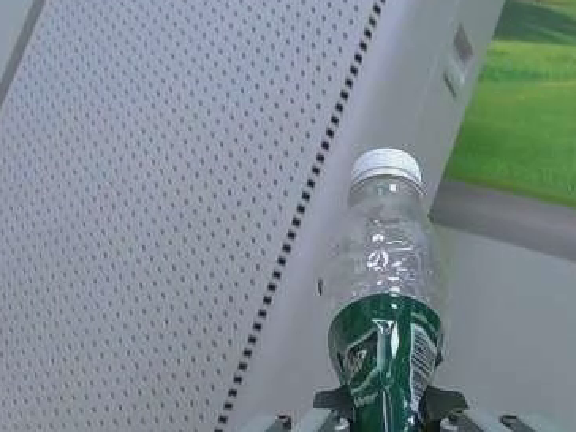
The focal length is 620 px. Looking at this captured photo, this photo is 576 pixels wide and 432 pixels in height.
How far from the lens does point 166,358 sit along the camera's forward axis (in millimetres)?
656

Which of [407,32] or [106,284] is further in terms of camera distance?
[106,284]

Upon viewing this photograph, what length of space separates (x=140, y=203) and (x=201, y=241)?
105 mm

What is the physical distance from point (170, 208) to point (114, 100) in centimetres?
18.1

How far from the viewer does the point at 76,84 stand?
0.842 m

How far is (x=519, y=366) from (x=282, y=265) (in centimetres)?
54.2

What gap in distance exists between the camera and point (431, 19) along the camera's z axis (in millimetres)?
698

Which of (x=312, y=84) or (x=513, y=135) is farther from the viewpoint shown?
(x=513, y=135)

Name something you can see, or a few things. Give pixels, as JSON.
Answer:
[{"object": "clear plastic bottle", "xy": [382, 325]}]

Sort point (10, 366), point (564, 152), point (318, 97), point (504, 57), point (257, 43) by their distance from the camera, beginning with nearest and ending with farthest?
1. point (318, 97)
2. point (257, 43)
3. point (10, 366)
4. point (564, 152)
5. point (504, 57)

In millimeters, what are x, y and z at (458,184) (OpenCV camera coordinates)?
(306, -56, 1095)

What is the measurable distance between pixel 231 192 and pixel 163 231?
0.094 meters

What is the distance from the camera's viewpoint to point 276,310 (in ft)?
2.029

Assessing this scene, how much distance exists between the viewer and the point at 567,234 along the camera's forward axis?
97.5 cm

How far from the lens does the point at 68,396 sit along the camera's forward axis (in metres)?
0.710

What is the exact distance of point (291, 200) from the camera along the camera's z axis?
631 millimetres

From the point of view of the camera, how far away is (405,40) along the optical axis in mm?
660

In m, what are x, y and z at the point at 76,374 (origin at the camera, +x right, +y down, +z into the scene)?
(-0.236, 0.179, 0.713)
